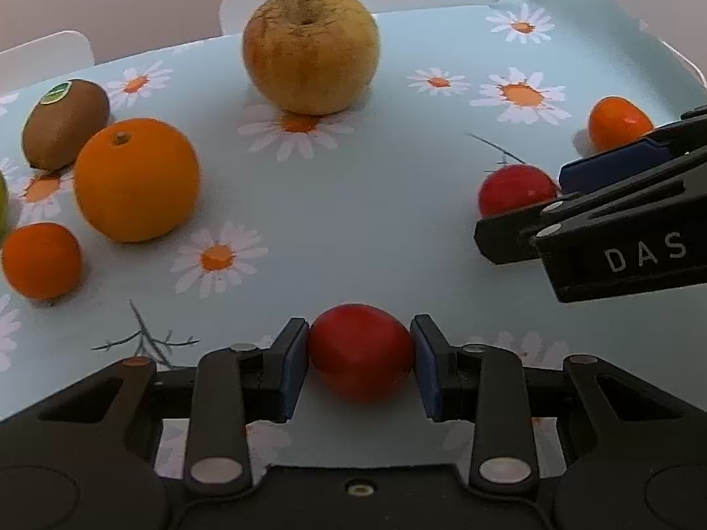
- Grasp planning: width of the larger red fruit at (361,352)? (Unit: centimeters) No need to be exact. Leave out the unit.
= 3
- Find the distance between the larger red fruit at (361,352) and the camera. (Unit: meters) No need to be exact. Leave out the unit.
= 0.13
